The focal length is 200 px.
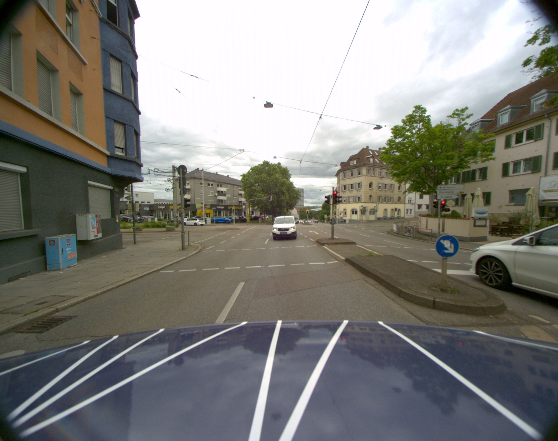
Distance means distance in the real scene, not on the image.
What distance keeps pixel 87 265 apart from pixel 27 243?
2.24 metres

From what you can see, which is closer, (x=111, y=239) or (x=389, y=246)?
(x=111, y=239)

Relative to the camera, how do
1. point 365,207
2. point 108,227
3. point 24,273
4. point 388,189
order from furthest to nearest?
point 388,189, point 365,207, point 108,227, point 24,273

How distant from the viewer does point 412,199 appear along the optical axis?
52.1 metres

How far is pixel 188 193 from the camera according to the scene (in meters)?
58.3

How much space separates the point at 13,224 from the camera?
17.4 ft

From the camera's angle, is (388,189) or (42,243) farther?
(388,189)

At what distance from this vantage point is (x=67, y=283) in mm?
5429

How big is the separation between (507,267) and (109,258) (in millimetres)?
13323

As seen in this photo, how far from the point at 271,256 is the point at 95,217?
27.9 feet

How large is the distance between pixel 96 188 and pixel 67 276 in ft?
16.2

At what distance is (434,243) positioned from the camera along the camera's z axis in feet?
51.6

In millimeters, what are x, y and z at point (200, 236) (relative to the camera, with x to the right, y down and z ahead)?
(-8289, 1394, 20359)

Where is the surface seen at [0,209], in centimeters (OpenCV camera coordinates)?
(-712, -33, 499)

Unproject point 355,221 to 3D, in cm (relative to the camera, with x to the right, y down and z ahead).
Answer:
(1815, -33, 4719)

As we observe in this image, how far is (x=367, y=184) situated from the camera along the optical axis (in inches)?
1755

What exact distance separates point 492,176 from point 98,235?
34.7 m

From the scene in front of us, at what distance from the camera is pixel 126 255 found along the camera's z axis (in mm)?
9840

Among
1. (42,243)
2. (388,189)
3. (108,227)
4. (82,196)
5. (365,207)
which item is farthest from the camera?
(388,189)

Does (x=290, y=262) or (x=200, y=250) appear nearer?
(x=290, y=262)

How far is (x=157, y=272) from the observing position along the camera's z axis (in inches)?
260

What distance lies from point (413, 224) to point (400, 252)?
33.3 meters

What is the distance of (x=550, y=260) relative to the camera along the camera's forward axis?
10.8 feet
